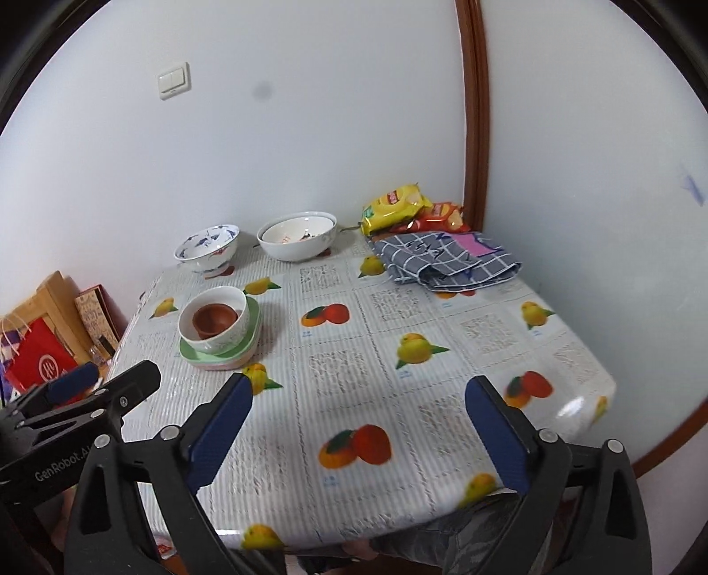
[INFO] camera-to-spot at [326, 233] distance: 580 millimeters
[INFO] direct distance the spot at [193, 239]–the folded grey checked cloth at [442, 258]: 634 millimeters
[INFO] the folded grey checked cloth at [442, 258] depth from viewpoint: 545 millimeters
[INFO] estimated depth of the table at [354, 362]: 387 millimeters
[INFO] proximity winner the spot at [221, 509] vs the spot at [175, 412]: the spot at [221, 509]
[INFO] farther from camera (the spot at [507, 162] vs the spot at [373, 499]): the spot at [507, 162]
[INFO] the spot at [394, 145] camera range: 662 millimeters
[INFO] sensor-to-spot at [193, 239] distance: 630 millimeters
